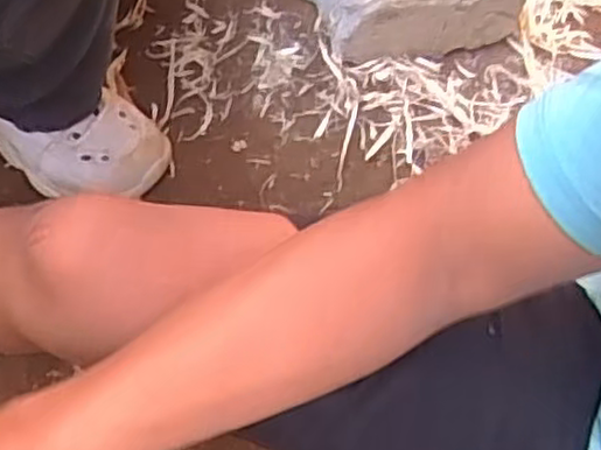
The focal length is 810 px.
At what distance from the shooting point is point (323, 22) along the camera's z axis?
2.405 feet

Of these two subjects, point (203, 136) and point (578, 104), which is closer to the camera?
point (578, 104)

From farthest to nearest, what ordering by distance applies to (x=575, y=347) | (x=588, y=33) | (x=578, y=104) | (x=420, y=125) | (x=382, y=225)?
(x=588, y=33)
(x=420, y=125)
(x=575, y=347)
(x=382, y=225)
(x=578, y=104)

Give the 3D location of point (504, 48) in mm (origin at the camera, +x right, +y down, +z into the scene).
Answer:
(186, -161, 739)

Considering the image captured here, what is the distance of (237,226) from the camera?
0.451 metres

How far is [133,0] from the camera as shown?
0.898 meters

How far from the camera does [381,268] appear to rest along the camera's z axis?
1.221ft

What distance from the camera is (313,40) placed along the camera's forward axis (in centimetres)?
75.6

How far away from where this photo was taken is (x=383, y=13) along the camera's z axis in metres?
0.676

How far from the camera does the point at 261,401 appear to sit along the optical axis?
36.6 centimetres

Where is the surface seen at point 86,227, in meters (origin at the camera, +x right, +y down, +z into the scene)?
(-0.110, 0.002, 0.412)

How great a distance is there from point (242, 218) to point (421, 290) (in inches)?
5.07

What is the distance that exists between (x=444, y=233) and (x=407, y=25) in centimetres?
36.3

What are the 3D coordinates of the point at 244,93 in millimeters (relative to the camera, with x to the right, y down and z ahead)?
(-54, -126, 770)

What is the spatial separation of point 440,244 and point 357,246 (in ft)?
0.123

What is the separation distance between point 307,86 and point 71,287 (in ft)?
1.265

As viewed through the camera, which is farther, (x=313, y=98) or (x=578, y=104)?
(x=313, y=98)

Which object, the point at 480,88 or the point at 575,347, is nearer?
the point at 575,347

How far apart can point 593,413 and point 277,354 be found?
211 mm

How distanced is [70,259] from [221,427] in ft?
0.388

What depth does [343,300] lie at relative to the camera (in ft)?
1.211

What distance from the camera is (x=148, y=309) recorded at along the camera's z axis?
413mm

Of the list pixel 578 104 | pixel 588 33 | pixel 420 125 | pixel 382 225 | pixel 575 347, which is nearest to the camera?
pixel 578 104
